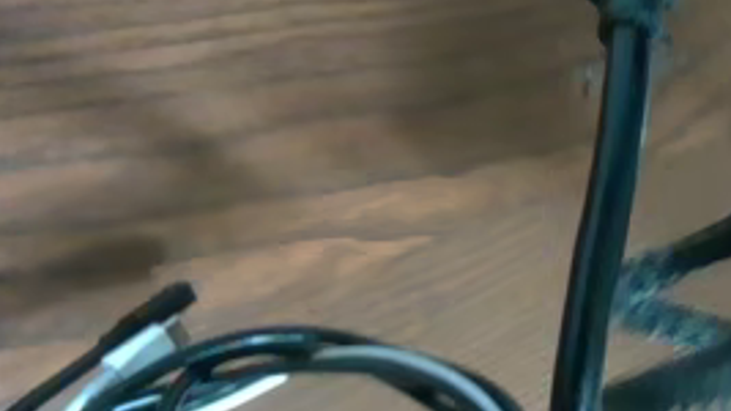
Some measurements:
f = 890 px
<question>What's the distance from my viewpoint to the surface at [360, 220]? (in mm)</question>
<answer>~321 mm</answer>
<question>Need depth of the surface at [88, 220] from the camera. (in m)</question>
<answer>~0.274 m</answer>
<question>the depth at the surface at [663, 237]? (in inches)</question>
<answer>~16.1 in</answer>
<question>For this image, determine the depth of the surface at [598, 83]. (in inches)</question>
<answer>~15.5 in</answer>
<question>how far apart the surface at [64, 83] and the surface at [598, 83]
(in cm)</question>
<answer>~22.1 cm</answer>
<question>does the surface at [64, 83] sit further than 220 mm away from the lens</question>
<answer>Yes</answer>
